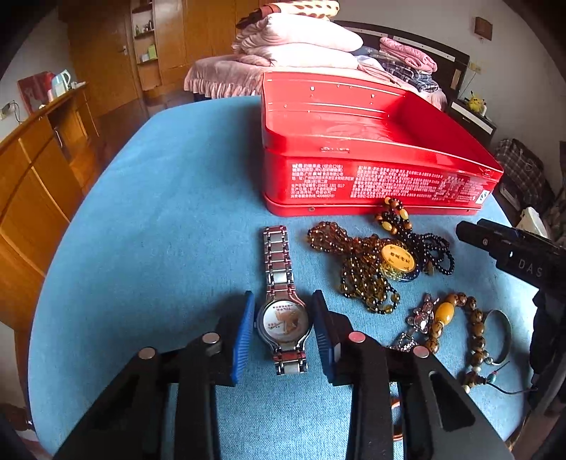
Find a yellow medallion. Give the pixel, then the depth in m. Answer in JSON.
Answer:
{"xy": [396, 258], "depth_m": 0.132}

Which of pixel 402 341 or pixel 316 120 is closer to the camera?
pixel 402 341

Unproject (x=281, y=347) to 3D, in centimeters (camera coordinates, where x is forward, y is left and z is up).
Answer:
(10.0, 0.1, -5.3)

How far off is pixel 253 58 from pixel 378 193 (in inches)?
45.93

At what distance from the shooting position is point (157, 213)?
0.16 m

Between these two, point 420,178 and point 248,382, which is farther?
point 420,178

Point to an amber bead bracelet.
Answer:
(460, 326)

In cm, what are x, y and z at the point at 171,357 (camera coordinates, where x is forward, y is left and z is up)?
(6.4, 4.1, -4.3)

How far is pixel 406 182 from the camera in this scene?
0.449 feet

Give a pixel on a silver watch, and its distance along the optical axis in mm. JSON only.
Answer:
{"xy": [283, 318], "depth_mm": 108}

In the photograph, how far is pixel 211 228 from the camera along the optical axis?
154 millimetres

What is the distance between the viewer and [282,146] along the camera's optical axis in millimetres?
115

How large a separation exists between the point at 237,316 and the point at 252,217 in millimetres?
86

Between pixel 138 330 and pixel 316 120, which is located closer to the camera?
pixel 138 330

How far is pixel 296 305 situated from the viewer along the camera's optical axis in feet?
0.37

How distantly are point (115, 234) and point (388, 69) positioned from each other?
74.53 inches

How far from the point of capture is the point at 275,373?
99 millimetres

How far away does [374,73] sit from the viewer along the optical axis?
95.7 cm

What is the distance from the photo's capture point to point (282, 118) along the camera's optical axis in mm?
270

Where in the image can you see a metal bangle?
[502, 333]

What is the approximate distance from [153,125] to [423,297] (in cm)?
42.3
